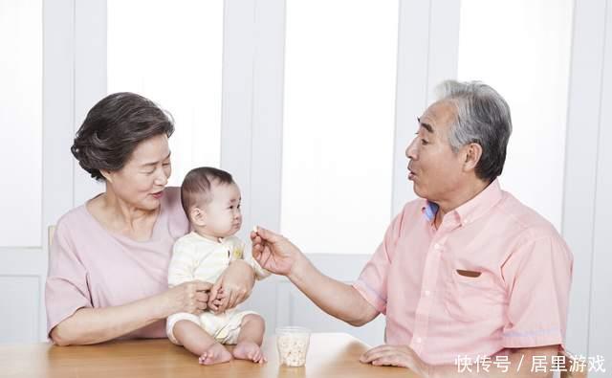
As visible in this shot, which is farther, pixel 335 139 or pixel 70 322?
pixel 335 139

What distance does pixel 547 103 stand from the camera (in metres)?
3.76

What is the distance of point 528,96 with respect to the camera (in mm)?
3764

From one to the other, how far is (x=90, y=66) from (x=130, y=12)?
297mm

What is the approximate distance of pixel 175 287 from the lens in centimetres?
201

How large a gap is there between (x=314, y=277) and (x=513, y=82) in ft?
6.31

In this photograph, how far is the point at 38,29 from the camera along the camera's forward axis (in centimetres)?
346

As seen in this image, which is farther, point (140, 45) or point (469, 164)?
point (140, 45)

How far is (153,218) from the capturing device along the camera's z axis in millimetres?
2275

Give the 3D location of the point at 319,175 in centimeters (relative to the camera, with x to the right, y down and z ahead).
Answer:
(6, -6, 367)

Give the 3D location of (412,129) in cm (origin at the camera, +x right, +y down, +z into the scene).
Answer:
(49, -27, 368)

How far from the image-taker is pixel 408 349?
1938 mm

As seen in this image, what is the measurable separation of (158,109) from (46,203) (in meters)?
1.51

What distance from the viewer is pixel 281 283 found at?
363 centimetres

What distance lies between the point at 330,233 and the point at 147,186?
1636 mm

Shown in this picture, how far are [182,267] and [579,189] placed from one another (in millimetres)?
2330

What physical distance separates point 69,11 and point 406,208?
1.87m

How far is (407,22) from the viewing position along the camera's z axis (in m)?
3.67

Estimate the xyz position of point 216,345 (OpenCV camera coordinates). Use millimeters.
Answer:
(-208, 364, 1853)

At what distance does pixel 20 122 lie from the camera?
347cm

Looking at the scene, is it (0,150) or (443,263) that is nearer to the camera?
(443,263)
